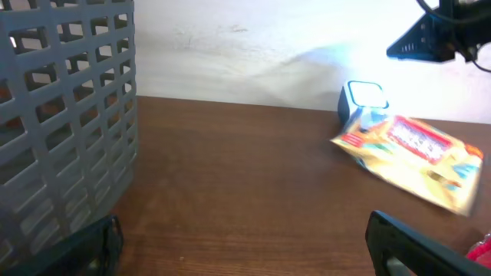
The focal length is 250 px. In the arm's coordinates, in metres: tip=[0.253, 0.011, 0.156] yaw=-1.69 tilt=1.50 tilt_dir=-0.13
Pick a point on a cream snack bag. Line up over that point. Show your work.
Cream snack bag: pixel (430, 164)
Spot straight below the gripper: below the image
Offset right in the image: about 0.305 m
Offset up in the image: about 0.252 m
Image right, in the arm's axes = (cos(yaw), sin(yaw)) = (cos(-1.69), sin(-1.69)) = (-0.119, -0.993)
Image up, in the arm's axes = (-sin(yaw), cos(yaw)) = (0.993, -0.119)
Move = offset right * image right + offset up * image up = 0.305 * (-0.119, -0.993) + 0.252 * (0.993, -0.119) = (0.214, -0.333) m
Target = tip + move = (0.253, 0.011) + (0.214, -0.333) = (0.467, -0.322) m
Distance to move = sqrt(0.214^2 + (-0.333)^2) = 0.396 m
Already lined up (within 0.02 m)? 0.396 >= 0.02, so no
